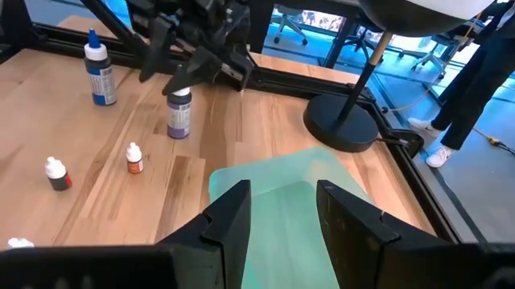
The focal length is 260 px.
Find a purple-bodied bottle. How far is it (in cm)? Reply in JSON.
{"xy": [179, 112], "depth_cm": 38.0}
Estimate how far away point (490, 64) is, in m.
1.62
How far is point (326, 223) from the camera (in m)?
0.09
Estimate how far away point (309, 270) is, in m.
0.31
